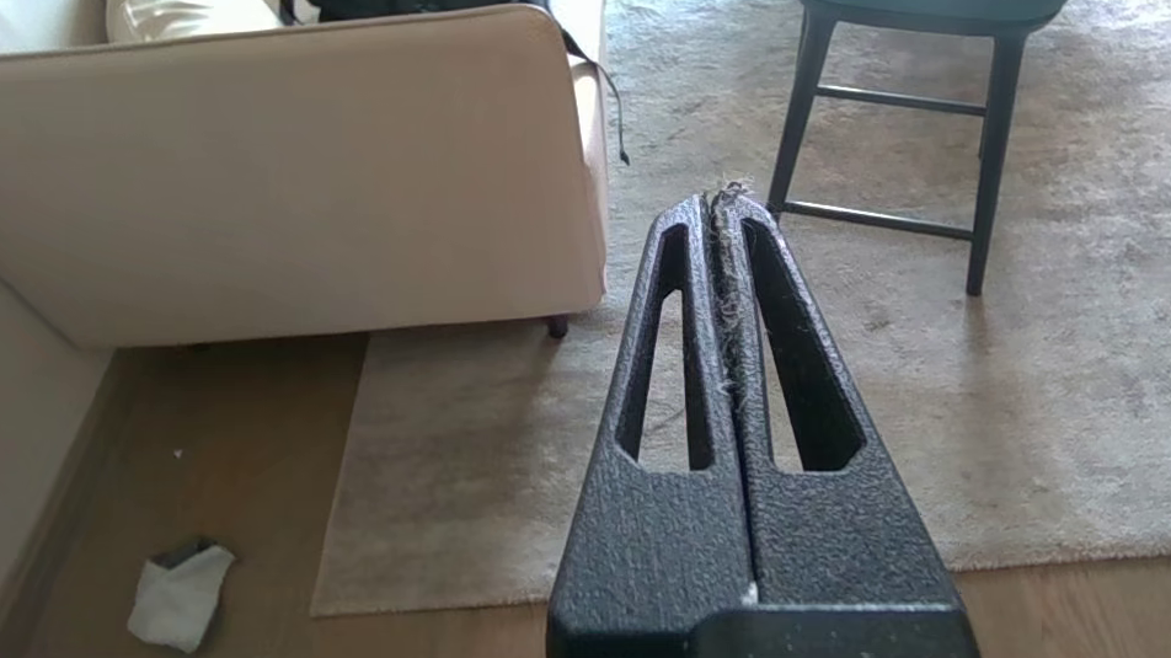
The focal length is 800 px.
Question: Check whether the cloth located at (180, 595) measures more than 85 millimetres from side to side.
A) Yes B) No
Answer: A)

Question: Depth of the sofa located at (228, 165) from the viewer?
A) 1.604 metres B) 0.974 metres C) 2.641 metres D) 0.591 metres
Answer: B)

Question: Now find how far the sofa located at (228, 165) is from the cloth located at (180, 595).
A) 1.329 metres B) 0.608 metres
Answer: B)

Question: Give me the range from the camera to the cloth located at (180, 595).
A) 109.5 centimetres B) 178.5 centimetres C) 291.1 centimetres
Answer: A)

